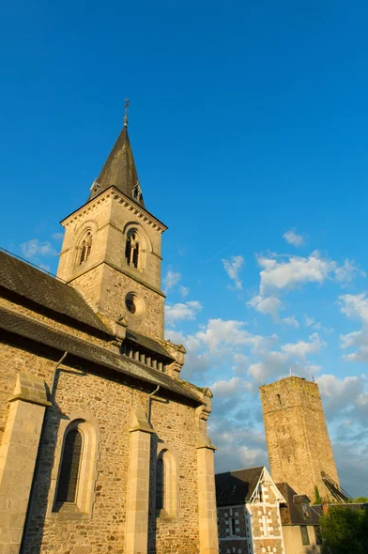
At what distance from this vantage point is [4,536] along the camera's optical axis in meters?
8.11

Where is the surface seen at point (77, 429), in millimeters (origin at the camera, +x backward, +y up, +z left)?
(-11315, -4461, 3120)

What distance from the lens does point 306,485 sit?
3840 cm

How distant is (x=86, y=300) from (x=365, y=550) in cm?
1901

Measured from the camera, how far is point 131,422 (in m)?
12.8

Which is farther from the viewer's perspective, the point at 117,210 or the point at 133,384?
the point at 117,210

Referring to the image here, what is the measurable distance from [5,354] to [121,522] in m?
5.89

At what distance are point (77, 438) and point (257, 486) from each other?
1767 centimetres

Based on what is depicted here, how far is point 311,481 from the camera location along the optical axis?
1503 inches

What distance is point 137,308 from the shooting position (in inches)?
822

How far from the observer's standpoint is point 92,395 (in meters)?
11.9

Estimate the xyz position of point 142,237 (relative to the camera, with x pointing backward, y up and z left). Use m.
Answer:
(-24.34, 2.52, 2.64)

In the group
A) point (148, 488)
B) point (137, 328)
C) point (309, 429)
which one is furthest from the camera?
point (309, 429)

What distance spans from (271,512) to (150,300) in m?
15.7

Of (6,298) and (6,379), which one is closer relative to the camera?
(6,379)

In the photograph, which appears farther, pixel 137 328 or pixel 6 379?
pixel 137 328

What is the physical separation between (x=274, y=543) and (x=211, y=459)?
12867 mm

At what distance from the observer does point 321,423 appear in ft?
144

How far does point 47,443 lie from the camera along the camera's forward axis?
10.1 metres

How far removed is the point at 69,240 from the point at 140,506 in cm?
1688

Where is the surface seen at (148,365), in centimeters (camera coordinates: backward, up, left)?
(-1712, -392, 156)

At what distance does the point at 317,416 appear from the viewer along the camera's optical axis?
4389 cm

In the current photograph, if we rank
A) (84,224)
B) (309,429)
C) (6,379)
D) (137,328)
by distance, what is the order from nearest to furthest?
(6,379), (137,328), (84,224), (309,429)
